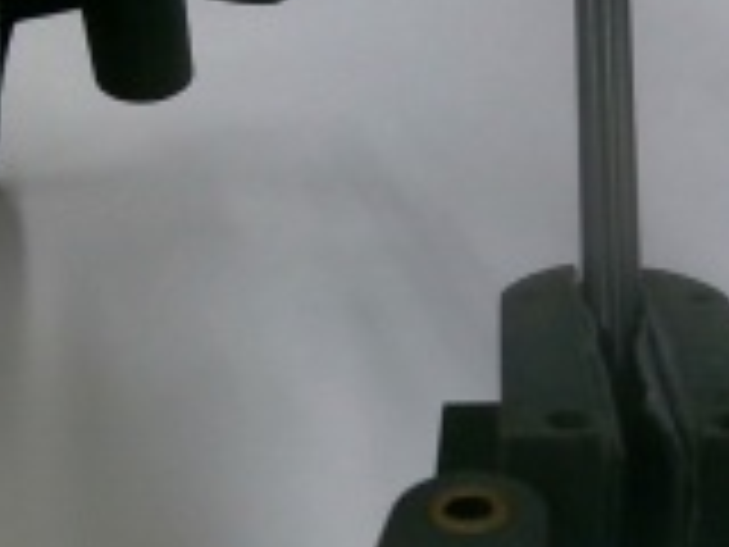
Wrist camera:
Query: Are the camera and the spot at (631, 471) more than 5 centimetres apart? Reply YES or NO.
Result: YES
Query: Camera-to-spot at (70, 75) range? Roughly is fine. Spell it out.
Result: forty-five centimetres
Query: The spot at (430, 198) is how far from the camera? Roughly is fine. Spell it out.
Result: thirty-two centimetres
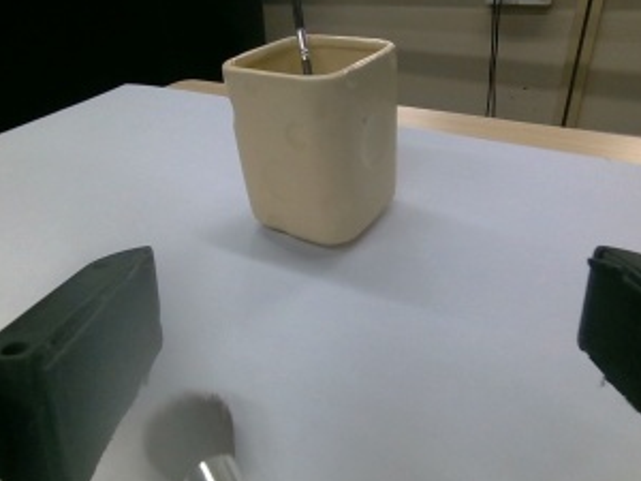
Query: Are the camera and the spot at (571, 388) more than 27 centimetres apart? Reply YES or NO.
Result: NO
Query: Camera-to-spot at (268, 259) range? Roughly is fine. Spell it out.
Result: twenty-nine centimetres
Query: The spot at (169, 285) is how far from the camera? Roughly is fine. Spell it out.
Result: twenty-eight centimetres
